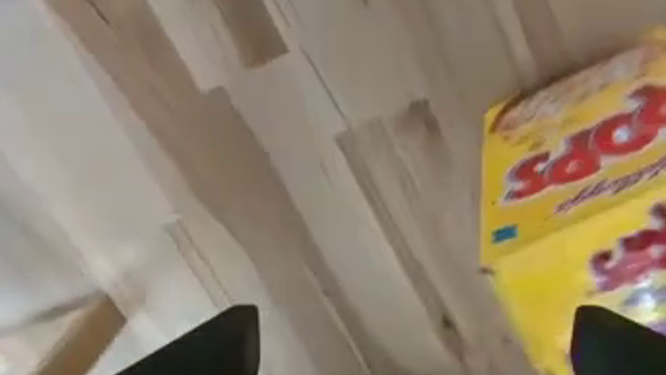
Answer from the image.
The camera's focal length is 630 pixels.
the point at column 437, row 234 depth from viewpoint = 28.5 centimetres
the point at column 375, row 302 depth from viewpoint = 30.7 centimetres
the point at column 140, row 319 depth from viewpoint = 34.1 centimetres
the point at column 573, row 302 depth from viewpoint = 14.6 centimetres
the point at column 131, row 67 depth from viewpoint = 28.1 centimetres
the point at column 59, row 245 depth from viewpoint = 33.0 centimetres
